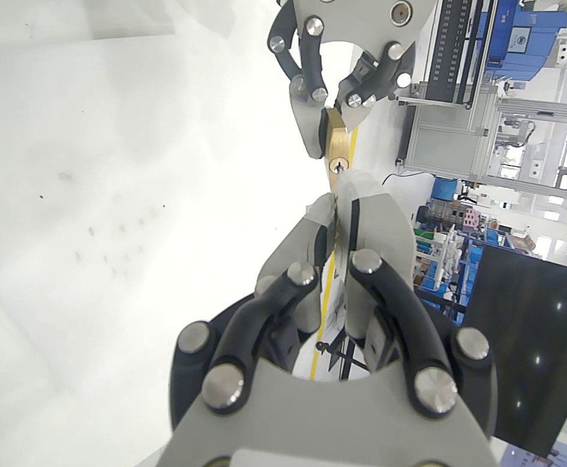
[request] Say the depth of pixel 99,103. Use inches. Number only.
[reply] 8.6
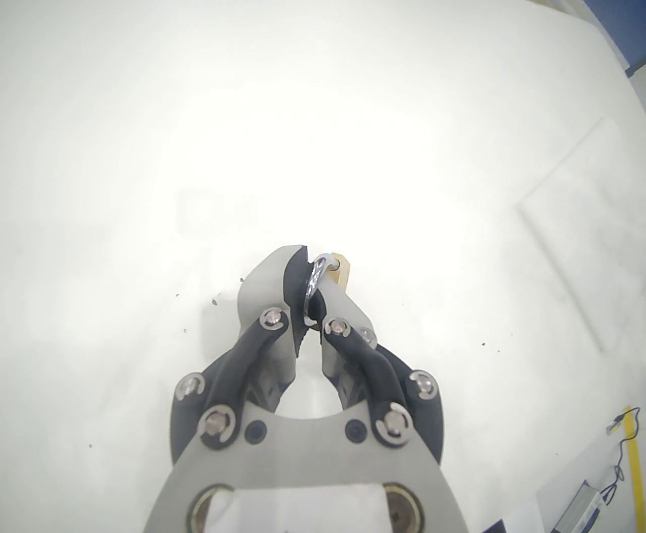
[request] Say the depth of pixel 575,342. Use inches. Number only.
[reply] 16.3
